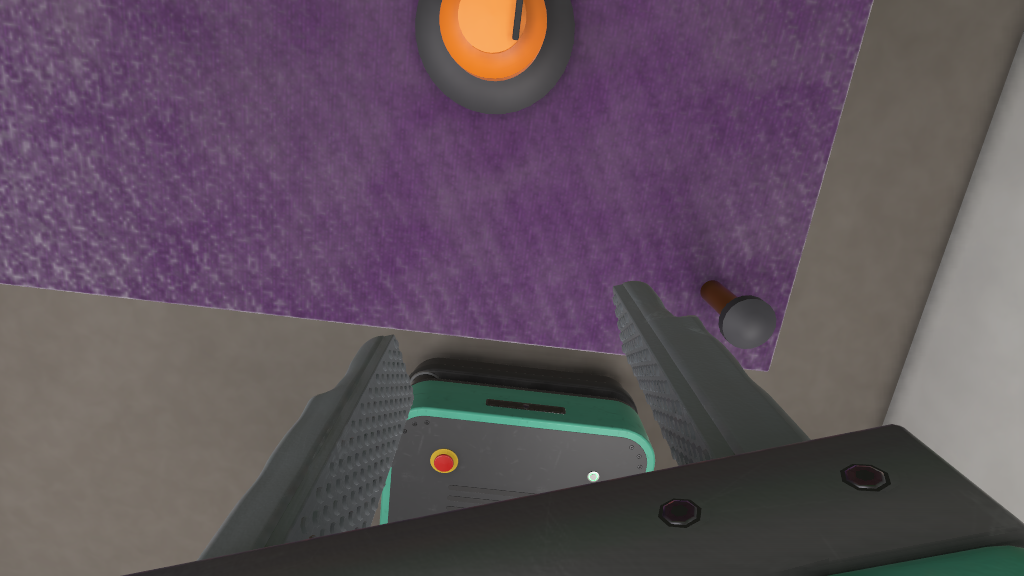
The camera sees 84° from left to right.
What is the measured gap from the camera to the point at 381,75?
31.3 centimetres

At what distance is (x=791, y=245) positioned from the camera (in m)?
0.34

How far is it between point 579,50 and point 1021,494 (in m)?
1.09

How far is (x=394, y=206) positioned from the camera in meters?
0.34

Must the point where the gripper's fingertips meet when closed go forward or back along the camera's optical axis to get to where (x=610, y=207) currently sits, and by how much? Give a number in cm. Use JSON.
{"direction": "forward", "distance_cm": 15.0}

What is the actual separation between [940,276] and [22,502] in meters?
2.04

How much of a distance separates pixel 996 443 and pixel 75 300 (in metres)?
1.74

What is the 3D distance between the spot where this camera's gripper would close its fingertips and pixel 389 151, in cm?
18.4

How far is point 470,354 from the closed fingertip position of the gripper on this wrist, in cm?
101.4

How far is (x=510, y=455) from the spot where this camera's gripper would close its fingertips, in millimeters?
827

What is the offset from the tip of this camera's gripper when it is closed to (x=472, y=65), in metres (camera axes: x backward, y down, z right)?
(-0.090, -0.126, -0.019)

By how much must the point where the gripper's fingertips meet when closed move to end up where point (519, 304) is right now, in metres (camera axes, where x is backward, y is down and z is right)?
(-0.168, -0.008, 0.005)

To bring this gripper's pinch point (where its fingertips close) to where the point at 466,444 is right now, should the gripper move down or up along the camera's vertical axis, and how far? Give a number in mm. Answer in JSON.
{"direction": "down", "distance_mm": 248}

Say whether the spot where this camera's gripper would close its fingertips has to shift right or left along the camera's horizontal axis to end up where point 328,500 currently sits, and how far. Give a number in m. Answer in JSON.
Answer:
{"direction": "left", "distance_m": 0.036}

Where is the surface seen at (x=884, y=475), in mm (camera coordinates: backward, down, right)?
(-63, 21, 41)

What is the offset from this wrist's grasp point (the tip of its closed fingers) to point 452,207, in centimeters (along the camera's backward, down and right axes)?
(-15.0, -6.6, -3.5)

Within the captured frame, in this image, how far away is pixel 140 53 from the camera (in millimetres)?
310

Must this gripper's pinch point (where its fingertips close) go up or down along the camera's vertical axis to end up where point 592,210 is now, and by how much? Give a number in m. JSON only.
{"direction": "up", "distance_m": 0.064}

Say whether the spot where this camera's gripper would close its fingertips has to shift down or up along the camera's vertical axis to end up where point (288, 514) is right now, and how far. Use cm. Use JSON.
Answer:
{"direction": "down", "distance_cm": 2.2}

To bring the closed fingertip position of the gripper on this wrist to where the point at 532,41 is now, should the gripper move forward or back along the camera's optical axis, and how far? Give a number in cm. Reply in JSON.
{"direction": "forward", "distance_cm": 8.6}
